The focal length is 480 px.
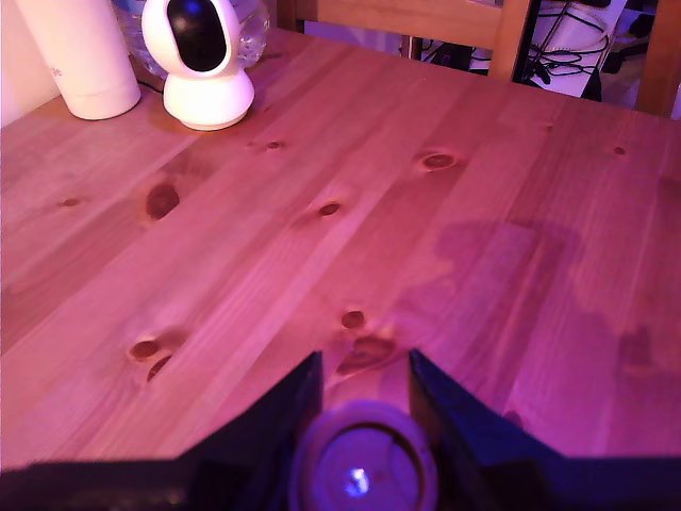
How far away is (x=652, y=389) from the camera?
273 mm

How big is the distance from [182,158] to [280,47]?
241 millimetres

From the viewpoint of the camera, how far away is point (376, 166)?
0.426 m

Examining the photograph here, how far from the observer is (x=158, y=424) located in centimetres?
27.0

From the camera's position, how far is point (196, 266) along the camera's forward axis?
1.156 feet

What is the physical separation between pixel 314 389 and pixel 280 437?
26mm

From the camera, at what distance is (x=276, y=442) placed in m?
0.088

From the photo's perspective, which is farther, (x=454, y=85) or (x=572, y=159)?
(x=454, y=85)

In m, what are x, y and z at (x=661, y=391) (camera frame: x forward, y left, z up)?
(0.271, -0.180, -0.076)

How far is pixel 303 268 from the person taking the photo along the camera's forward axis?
0.346 m

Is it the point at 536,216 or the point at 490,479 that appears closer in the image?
the point at 490,479

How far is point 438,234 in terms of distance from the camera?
36.4 centimetres

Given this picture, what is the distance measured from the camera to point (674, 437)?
9.98 inches

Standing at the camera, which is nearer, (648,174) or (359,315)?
(359,315)

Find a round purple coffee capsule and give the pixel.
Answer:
(364, 461)

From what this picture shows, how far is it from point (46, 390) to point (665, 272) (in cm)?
40.3

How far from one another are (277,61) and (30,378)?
1.422 ft

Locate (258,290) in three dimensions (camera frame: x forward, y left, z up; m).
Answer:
(0.334, 0.056, -0.024)
